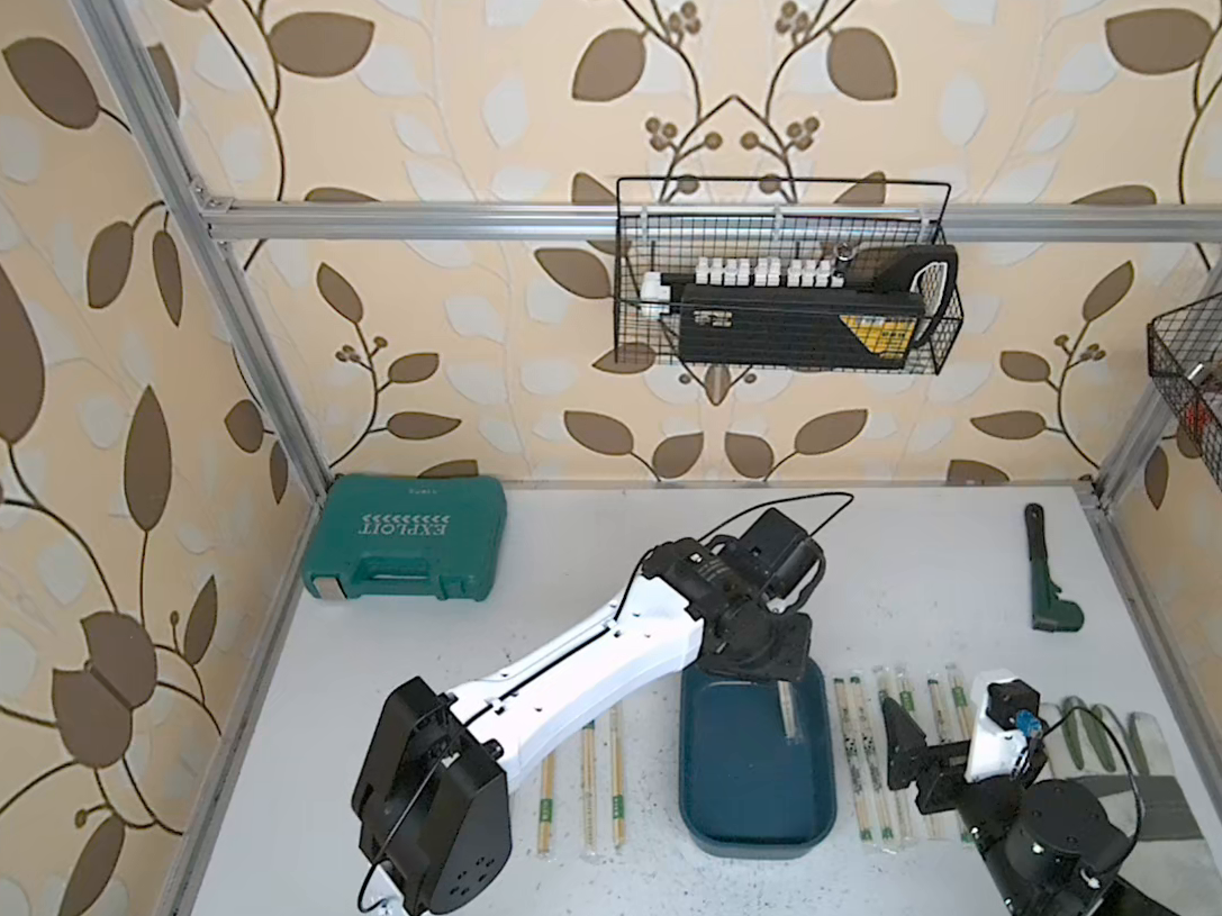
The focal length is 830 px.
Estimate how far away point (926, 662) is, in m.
1.039
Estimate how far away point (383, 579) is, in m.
1.102
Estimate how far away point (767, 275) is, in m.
0.841
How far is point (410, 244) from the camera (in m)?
0.972
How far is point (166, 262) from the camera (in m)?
0.912
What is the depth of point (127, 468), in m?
0.836
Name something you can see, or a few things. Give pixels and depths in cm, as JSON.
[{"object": "green plastic tool case", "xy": [437, 537], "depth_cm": 111.0}, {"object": "black power supply box", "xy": [722, 326], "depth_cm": 85.0}]
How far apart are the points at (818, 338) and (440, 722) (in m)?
0.573
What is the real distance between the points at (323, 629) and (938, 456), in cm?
89.7
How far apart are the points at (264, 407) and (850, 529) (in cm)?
82.7
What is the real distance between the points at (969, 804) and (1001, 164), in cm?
67.8
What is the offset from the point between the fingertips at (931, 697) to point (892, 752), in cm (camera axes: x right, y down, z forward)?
-4.6, 4.4, -3.2
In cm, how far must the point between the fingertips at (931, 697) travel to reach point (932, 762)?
9.5
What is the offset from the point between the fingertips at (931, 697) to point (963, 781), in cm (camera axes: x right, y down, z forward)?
-0.1, 5.6, -8.6
